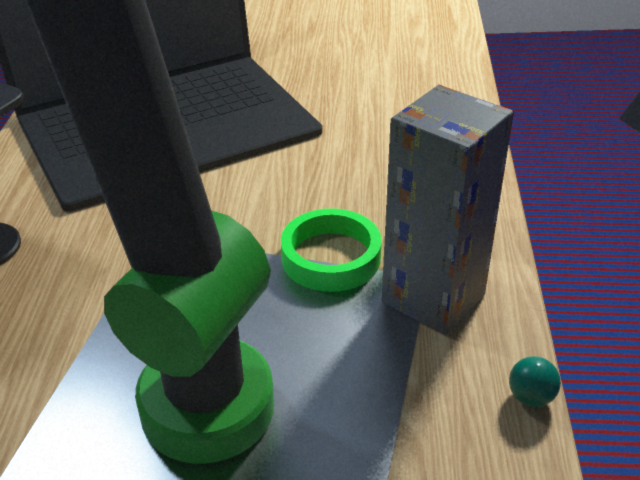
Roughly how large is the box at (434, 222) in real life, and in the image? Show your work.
Real size ≈ 20.5 cm
Opposite edges: (419, 321), (456, 91)
Size in pixels = √((456 - 419)² + (321 - 91)²) = 233 px
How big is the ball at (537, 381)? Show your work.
Real size ≈ 3.9 cm
Opposite edges: (509, 381), (560, 381)
Size in pixels = 560 - 509 = 51 px
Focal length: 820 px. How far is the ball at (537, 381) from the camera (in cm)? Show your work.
Depth = focal length · real size / size in pixels = 820 · 3.9 / 51 = 62.7 cm
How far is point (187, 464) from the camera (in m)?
0.615
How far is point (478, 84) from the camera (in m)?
1.061
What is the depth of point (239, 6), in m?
1.062
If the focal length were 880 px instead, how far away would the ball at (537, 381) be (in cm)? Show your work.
Depth = focal length · real size / size in pixels = 880 · 3.9 / 51 = 67.3 cm
